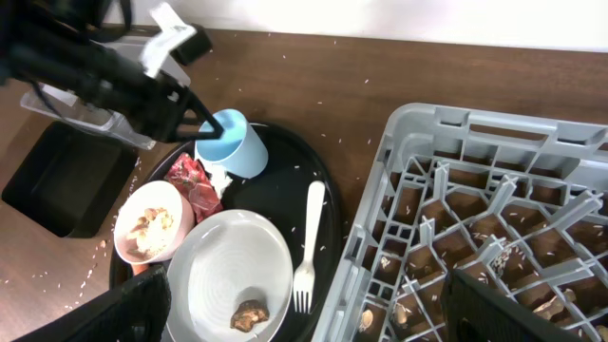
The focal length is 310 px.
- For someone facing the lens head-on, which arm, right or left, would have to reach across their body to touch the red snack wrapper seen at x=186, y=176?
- left
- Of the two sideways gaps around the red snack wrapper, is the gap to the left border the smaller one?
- yes
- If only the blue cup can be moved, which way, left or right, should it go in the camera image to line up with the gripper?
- right
